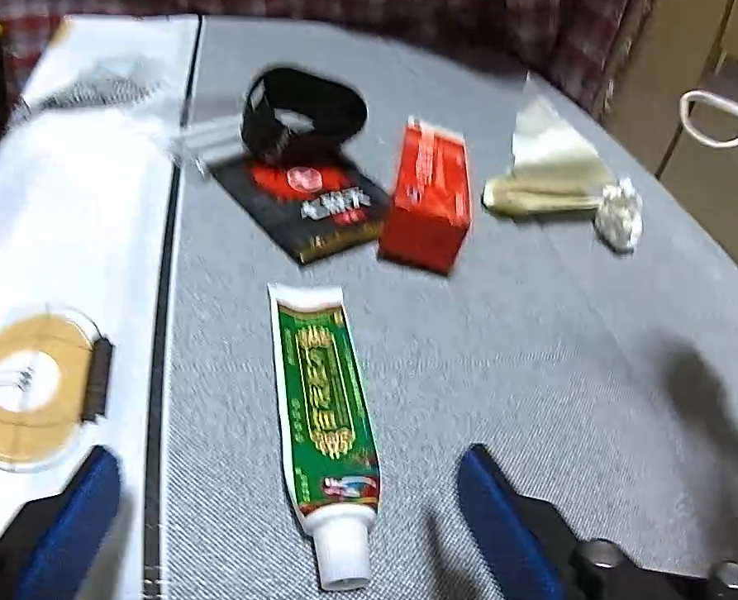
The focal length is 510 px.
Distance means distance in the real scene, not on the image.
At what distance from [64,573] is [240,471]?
67 mm

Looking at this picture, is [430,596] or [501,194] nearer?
[430,596]

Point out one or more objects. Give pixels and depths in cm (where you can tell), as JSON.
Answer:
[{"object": "red box", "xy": [430, 198], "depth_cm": 20.9}, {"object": "beige wrapper", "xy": [546, 166], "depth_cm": 26.5}, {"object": "grey table", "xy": [578, 421], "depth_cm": 17.9}, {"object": "crumpled tissue", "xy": [620, 207], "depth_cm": 28.1}, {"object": "black band", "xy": [302, 116]}, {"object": "green toothpaste tube", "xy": [326, 421], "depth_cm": 14.8}]

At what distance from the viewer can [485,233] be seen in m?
0.26

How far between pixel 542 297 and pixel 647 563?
0.13 metres

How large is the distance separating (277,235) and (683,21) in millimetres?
396

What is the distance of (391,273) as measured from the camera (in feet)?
0.70

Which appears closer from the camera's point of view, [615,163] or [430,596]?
[430,596]

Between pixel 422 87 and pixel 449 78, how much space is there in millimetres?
57

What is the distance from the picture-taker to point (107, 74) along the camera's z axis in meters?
0.31

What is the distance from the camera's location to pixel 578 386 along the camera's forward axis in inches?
7.60

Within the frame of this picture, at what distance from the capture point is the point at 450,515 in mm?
141

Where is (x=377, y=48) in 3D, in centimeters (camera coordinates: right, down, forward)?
(1.5, -25.4, 47.3)

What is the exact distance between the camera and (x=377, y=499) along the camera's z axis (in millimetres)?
128

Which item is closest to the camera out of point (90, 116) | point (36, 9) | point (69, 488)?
point (69, 488)

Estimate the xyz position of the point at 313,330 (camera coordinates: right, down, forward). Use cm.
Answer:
(-1.9, 1.1, 17.7)

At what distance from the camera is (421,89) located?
0.40 metres

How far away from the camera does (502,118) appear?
39.7cm
